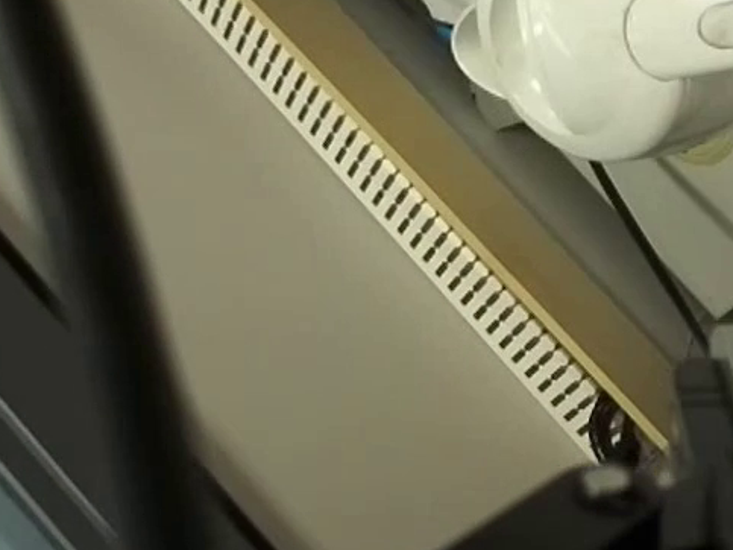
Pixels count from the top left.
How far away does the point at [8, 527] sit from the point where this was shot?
The point at [8, 527] sits about 69.9 cm away.

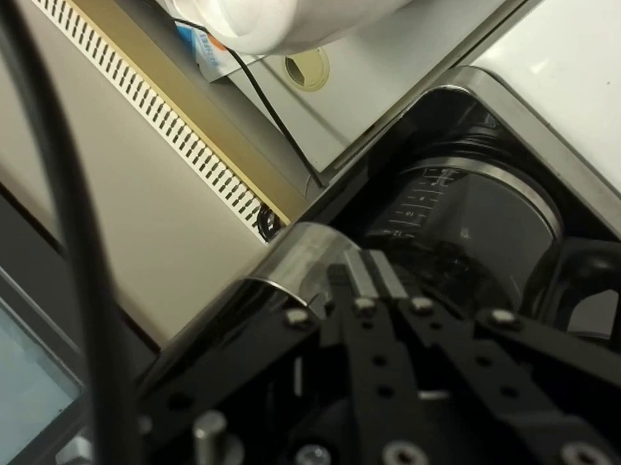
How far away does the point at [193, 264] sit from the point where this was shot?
The point at [193, 264] sits about 58.2 cm away.

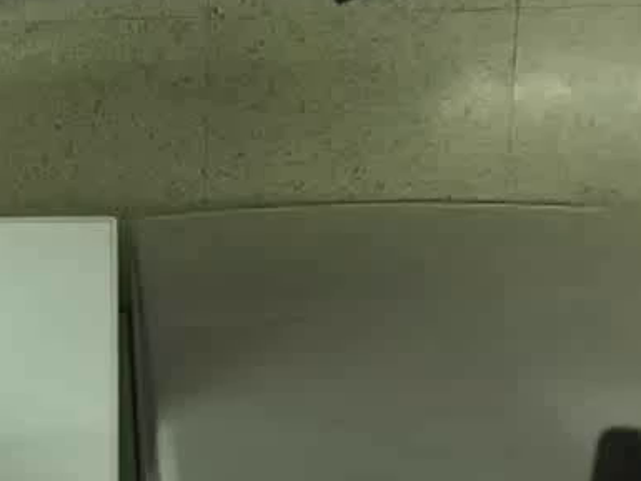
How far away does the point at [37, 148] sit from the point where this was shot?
The point at [37, 148] sits about 128.1 cm away.

